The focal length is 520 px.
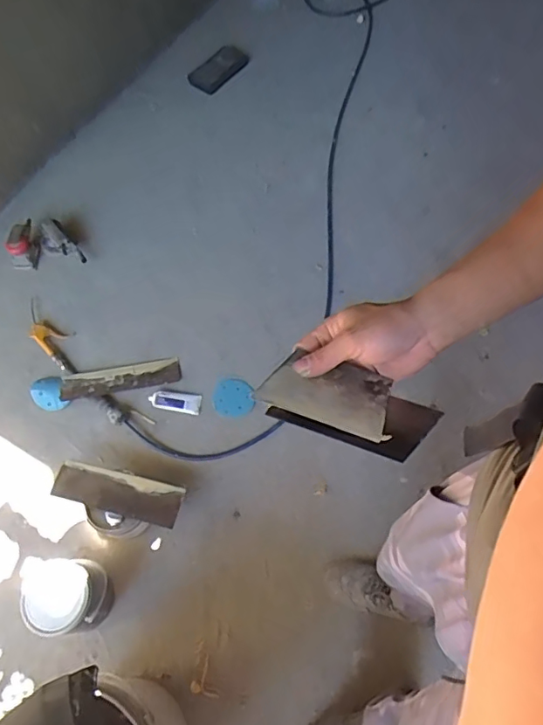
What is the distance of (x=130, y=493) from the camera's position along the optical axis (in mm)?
1254

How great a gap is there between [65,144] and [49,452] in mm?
1127

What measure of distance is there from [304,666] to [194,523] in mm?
413

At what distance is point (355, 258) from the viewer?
1694 mm

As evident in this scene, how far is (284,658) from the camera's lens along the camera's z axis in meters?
1.190

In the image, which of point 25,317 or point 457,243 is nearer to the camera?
point 25,317

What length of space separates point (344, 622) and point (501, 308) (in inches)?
39.59

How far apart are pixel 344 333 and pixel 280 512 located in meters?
0.971

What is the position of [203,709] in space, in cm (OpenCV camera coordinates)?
(-14.6, 75.0, 113.0)

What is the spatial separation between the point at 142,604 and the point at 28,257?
1.075m

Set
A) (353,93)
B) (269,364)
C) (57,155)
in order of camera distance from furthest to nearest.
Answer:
(353,93)
(57,155)
(269,364)

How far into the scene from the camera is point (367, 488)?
133.8 cm

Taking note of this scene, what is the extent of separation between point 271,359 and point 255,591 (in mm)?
648

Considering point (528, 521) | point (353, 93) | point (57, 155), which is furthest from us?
point (353, 93)

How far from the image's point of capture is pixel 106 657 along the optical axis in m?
1.178

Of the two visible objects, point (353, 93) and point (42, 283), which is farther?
point (353, 93)

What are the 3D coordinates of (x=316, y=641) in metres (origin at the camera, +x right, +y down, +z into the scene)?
(0.104, 0.643, 1.206)

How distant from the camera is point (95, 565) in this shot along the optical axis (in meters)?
1.236

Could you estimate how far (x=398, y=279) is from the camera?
69.78 inches

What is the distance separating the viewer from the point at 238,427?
142.3cm

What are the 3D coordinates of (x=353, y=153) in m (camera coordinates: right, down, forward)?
(0.295, -0.756, 1.890)

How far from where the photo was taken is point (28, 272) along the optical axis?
1.621 m

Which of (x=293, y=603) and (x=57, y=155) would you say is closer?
(x=293, y=603)
